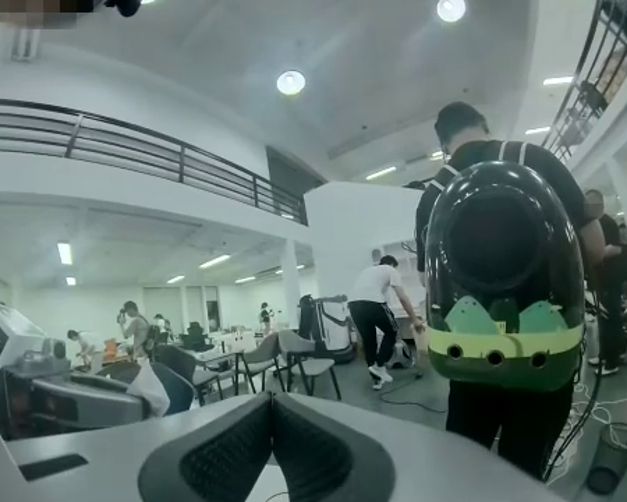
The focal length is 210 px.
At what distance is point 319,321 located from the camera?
3826 millimetres

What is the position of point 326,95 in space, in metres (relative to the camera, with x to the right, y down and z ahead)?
(0.574, -4.827, 6.059)

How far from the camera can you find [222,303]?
7766 mm

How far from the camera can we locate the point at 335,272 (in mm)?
5457

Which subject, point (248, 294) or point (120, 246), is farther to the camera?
point (248, 294)

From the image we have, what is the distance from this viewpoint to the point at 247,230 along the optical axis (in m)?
4.08

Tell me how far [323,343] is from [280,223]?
278.8cm

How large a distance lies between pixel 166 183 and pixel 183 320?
6308 mm

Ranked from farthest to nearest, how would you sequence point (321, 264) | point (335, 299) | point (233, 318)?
point (233, 318), point (321, 264), point (335, 299)

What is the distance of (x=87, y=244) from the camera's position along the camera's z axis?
2.87 m

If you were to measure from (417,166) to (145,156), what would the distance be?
10865 mm

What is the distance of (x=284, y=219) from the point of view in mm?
5004

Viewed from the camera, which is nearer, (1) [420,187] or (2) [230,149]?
(2) [230,149]

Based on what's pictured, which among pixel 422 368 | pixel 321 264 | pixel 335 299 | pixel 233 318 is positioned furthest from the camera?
pixel 233 318

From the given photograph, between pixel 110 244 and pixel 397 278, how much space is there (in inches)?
212.33

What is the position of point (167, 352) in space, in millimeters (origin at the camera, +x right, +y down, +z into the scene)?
(-1576, 1088, 1773)

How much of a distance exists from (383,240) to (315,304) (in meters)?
2.38

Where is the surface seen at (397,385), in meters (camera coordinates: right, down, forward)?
(1.230, 1.771, 2.509)

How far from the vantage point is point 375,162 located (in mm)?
9792

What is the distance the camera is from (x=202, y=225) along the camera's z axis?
11.527 ft

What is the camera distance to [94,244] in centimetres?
297.2

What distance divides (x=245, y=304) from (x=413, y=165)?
396.80 inches

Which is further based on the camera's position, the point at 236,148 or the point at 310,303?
the point at 236,148
